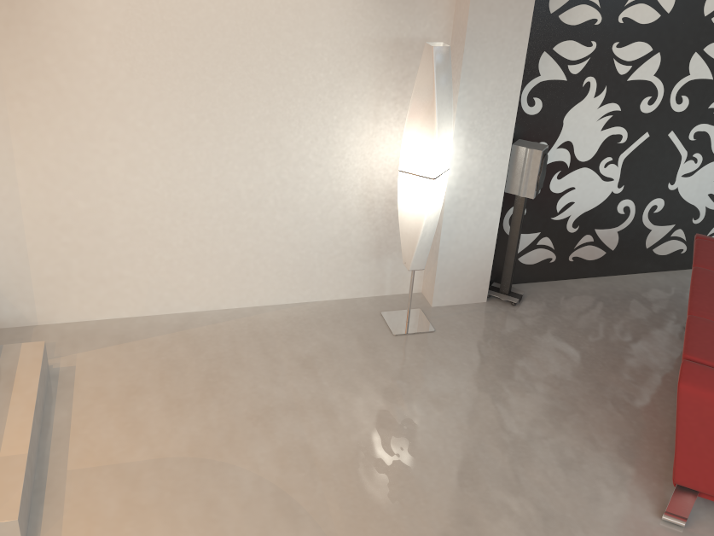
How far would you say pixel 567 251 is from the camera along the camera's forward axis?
5469mm

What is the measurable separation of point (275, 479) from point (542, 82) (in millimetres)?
2917

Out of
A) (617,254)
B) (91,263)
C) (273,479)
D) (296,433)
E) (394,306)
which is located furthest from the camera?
(617,254)

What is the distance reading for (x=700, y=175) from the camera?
5.48 meters

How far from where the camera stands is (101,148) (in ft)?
13.8

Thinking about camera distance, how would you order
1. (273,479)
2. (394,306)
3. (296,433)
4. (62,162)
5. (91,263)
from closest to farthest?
1. (273,479)
2. (296,433)
3. (62,162)
4. (91,263)
5. (394,306)

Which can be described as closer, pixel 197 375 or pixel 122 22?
pixel 122 22

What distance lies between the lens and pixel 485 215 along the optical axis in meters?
4.89

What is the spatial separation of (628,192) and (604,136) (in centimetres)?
52

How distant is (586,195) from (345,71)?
199 centimetres

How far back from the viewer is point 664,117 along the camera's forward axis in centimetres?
515

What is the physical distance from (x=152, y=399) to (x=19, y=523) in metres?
1.09

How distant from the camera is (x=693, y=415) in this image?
3.35 m

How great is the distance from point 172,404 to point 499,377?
1860mm

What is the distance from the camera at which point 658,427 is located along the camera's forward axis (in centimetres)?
414

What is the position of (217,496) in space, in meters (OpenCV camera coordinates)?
(-0.64, 1.04, 3.48)

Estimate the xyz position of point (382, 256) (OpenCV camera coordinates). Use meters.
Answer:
(0.17, -0.08, 5.06)

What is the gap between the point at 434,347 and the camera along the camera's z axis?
4.68 m

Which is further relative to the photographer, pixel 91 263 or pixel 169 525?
pixel 91 263

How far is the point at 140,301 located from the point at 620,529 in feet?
9.84

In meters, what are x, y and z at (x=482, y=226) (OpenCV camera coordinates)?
(0.81, -0.27, 4.92)

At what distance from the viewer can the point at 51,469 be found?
356cm

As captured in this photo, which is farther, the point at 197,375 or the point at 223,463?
the point at 197,375
